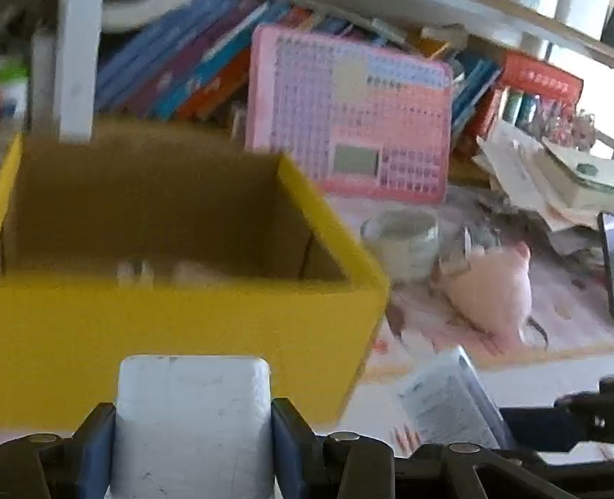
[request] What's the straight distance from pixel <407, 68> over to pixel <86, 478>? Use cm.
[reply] 77.2
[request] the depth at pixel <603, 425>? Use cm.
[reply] 19.2
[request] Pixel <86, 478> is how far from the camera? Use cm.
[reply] 8.8
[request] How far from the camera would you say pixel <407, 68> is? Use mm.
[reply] 770
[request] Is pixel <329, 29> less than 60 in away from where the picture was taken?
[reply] yes
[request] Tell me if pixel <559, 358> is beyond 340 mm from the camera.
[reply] yes
